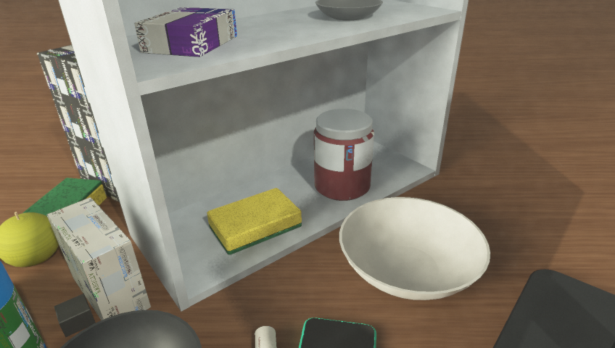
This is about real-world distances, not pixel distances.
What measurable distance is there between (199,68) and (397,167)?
43.3cm

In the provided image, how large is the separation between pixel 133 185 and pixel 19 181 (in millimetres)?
414

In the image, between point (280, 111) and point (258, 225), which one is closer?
point (258, 225)

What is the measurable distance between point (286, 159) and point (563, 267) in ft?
1.41

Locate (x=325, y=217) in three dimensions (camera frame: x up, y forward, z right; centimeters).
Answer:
(-6.3, 60.3, 2.6)

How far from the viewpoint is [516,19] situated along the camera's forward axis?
1.75 metres

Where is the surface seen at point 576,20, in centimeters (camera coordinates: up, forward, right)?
(62.5, 171.7, 109.7)

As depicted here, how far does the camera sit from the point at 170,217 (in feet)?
2.00

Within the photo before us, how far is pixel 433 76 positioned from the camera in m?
0.65

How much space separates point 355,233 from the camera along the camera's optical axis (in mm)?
546

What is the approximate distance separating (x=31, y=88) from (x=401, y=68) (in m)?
1.00

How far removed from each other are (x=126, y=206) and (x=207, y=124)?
156mm

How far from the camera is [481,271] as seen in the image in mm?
455

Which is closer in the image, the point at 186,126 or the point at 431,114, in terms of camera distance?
the point at 186,126

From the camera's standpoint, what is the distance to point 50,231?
53.3 cm

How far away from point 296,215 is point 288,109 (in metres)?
0.20

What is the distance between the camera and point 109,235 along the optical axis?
437 millimetres

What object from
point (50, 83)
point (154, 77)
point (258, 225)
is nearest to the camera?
point (154, 77)

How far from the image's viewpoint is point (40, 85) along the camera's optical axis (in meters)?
1.15

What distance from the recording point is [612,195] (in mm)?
657

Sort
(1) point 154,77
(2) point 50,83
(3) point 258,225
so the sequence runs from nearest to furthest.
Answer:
1. (1) point 154,77
2. (3) point 258,225
3. (2) point 50,83

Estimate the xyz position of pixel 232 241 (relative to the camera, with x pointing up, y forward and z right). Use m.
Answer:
(-0.085, 0.530, -0.094)

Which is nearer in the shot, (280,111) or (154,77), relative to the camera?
(154,77)
